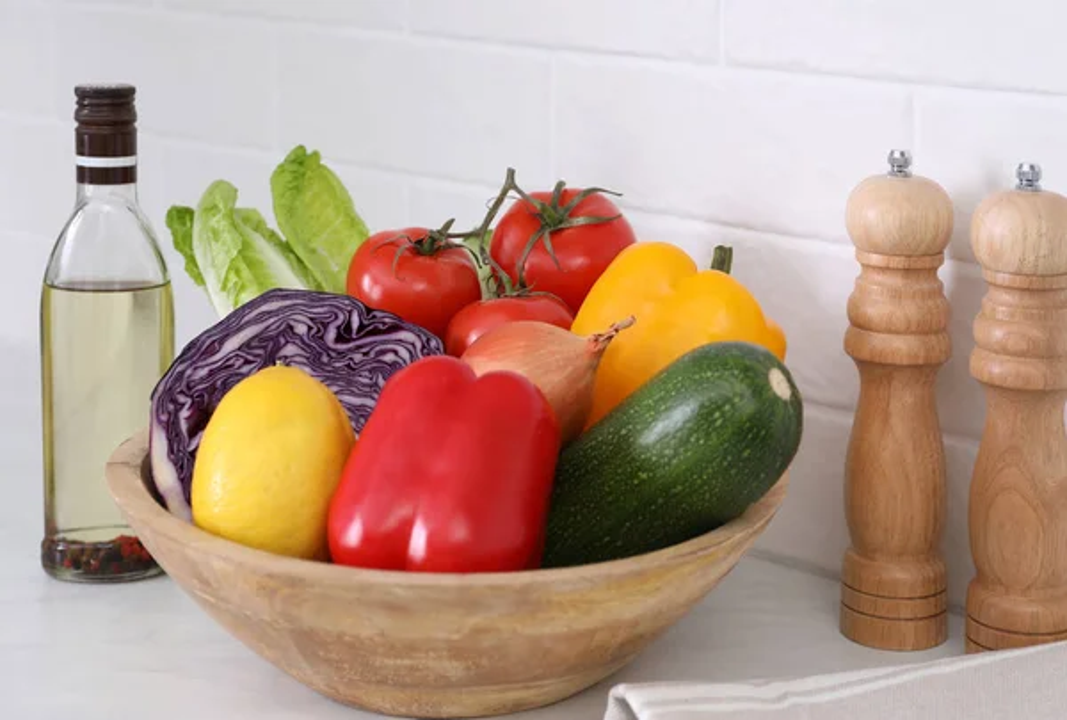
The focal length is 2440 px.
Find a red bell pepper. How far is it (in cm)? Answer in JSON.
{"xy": [449, 473], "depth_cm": 93.2}
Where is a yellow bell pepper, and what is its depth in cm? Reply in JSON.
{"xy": [665, 315], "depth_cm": 104.8}
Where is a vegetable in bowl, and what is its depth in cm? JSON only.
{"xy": [271, 342], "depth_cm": 103.4}
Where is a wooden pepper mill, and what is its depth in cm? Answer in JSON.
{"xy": [895, 415], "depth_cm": 103.0}
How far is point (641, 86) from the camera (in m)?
1.213
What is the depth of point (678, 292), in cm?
105.3
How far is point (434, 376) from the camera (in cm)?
95.1
